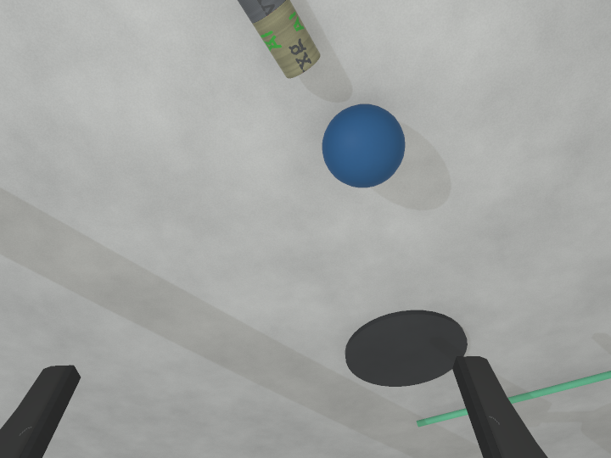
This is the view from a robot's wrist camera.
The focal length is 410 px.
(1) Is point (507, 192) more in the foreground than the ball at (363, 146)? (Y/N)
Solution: N.
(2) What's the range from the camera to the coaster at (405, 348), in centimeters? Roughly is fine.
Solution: 33 centimeters.
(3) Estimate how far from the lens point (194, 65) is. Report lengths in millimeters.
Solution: 194 millimeters.
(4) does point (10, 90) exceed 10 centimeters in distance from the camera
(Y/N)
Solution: Y.
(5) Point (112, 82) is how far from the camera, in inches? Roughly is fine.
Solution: 8 inches.
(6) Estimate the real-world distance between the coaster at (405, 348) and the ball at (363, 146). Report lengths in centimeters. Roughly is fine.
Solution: 21 centimeters.
